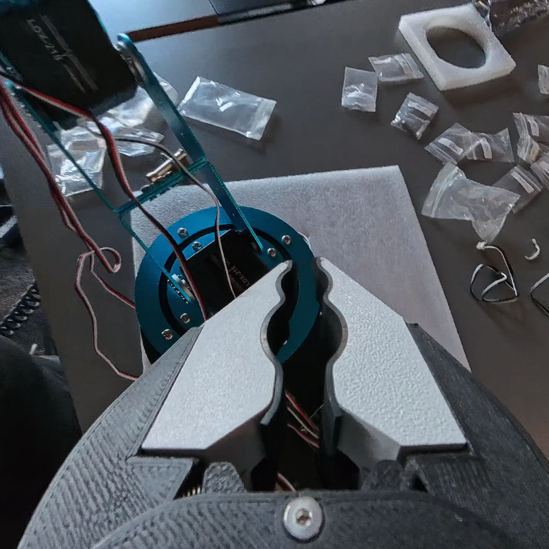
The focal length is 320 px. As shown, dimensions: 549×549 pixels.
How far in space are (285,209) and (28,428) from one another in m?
0.326

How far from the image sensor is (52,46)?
0.510ft

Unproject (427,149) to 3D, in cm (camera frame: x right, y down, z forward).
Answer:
(18.1, -14.5, 36.8)

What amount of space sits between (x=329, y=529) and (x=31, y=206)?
1.227 feet

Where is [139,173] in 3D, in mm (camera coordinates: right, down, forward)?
(-128, -98, 344)

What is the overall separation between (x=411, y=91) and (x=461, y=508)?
46.6 centimetres

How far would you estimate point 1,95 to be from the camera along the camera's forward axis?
0.176 meters

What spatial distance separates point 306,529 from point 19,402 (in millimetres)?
381

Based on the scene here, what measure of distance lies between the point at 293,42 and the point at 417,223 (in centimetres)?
28.2

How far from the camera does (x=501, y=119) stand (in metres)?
0.391

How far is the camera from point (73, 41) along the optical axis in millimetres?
158

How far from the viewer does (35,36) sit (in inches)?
6.02

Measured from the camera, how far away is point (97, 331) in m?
0.287

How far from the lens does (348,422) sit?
0.066 meters

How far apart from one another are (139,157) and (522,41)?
1.784 feet

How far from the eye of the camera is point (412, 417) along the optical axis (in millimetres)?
65

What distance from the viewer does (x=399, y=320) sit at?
3.67 inches

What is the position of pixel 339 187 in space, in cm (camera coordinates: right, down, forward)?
(7.2, -9.1, 34.3)
